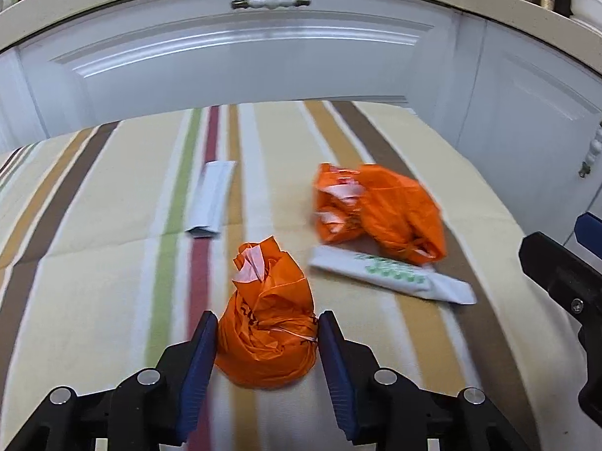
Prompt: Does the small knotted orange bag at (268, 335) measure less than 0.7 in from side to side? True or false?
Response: False

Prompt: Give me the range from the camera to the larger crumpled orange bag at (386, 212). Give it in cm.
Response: 14 cm.

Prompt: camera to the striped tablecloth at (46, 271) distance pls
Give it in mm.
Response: Close to 168 mm.

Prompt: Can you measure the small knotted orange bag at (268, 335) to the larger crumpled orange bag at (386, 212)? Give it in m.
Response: I'd say 0.09 m.

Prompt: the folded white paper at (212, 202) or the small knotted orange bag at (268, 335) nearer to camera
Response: The small knotted orange bag is closer to the camera.

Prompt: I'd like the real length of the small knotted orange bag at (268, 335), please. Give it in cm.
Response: Best guess, 6 cm.

